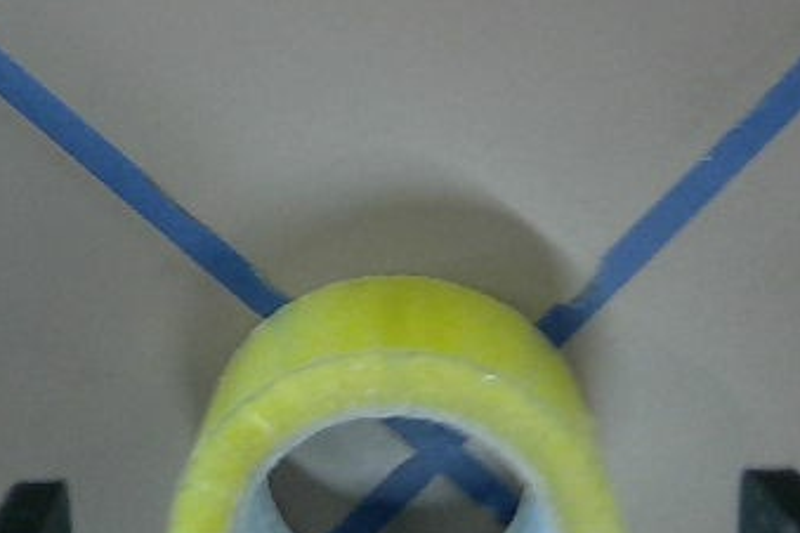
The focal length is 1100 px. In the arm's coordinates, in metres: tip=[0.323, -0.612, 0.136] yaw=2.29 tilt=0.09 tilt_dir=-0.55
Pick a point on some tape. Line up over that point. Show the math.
Tape: pixel (383, 347)
Spot straight below the gripper: (406, 242)
Gap right in the picture: about -0.005 m
Gap up in the picture: about -0.014 m
Picture right, in the arm's axes = (cos(yaw), sin(yaw)) = (cos(2.29), sin(2.29)) = (-0.659, 0.752)
Picture up, in the arm's axes = (-sin(yaw), cos(yaw)) = (-0.752, -0.659)
Move = gap right * picture right + gap up * picture up = -0.005 * (-0.659, 0.752) + (-0.014) * (-0.752, -0.659) = (0.014, 0.005) m
Goal = tip + move = (0.323, -0.612) + (0.014, 0.005) = (0.337, -0.607) m
Length of the move = sqrt(0.014^2 + 0.005^2) = 0.015 m
Already lined up (within 0.02 m)? 0.015 < 0.02, so yes
